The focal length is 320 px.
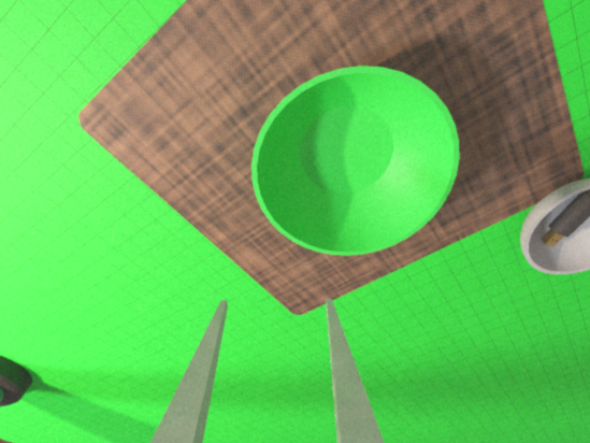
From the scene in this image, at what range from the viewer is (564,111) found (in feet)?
0.650

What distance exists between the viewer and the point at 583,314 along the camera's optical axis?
309 mm

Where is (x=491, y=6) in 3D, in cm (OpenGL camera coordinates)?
(10.6, 11.5, -16.8)

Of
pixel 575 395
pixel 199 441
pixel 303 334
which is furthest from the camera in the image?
pixel 575 395

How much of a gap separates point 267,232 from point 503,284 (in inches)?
8.74

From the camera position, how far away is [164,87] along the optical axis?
0.196 m

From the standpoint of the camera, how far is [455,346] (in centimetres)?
34.3

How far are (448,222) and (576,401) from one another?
0.377 metres

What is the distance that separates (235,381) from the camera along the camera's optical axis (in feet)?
1.276

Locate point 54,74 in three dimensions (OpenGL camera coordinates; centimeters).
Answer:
(-14.5, 8.8, -19.4)

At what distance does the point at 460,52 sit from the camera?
0.181 metres

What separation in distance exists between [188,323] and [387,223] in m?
0.229

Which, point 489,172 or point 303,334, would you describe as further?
point 303,334

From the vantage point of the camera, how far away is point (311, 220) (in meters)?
0.223

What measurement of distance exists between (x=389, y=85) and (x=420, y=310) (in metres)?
0.226

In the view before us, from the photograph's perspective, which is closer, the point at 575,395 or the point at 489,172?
the point at 489,172

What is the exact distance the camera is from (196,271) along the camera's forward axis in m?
0.285

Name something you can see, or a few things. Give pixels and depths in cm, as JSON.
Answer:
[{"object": "plug", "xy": [573, 216], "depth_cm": 22.3}, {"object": "bowl", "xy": [355, 160], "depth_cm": 21.6}]
